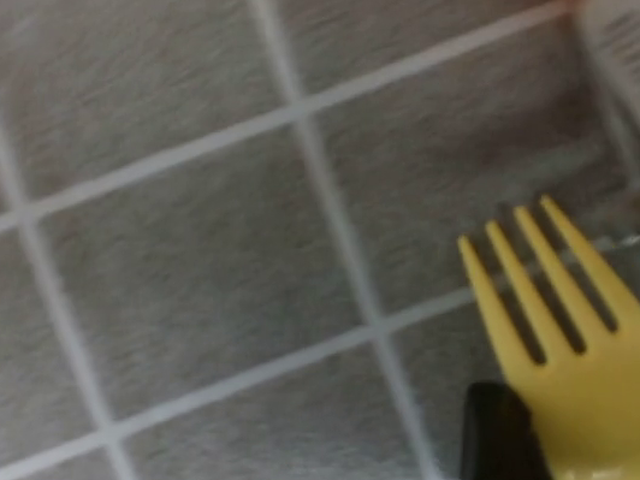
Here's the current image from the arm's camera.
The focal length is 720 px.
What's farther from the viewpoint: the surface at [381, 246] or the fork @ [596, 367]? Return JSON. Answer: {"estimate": "surface at [381, 246]"}
